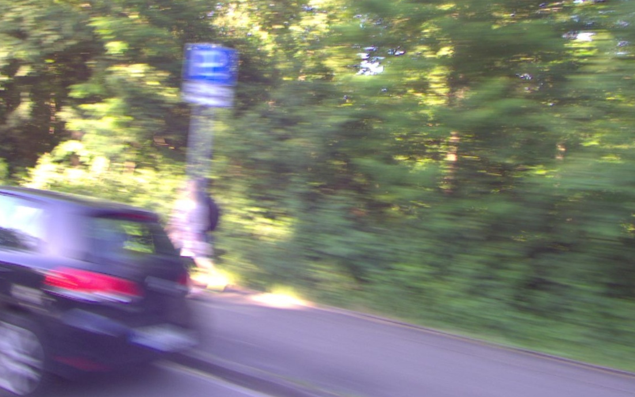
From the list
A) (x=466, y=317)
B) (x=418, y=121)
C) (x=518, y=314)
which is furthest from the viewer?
(x=418, y=121)

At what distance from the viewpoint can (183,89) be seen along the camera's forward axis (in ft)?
46.7

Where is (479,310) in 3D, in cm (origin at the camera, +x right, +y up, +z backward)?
(239, -163, -899)

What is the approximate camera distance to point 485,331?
27.4 feet

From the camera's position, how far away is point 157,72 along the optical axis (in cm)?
1212

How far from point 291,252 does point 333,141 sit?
2.29m

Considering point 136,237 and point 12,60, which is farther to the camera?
point 12,60

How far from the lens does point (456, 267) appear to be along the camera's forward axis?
380 inches

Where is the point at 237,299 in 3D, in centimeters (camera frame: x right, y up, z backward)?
(-120, -145, -830)

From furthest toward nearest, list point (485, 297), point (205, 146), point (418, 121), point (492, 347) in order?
1. point (205, 146)
2. point (418, 121)
3. point (485, 297)
4. point (492, 347)

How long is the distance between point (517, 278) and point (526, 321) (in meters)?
0.75

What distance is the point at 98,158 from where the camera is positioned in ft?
45.0

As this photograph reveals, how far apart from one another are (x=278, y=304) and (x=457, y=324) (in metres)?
2.57

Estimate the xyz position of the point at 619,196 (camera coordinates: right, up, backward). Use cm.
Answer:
(376, 2, -791)

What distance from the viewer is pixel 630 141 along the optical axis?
8066mm

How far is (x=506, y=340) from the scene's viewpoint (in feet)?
25.9

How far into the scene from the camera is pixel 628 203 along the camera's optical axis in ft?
25.8

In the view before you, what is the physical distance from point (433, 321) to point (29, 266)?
617cm

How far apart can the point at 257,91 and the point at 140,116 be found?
4.54 m

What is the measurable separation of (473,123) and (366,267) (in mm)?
2727

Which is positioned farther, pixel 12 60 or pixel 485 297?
pixel 12 60

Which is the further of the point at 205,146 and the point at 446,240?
the point at 205,146

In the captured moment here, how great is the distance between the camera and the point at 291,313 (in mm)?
7995
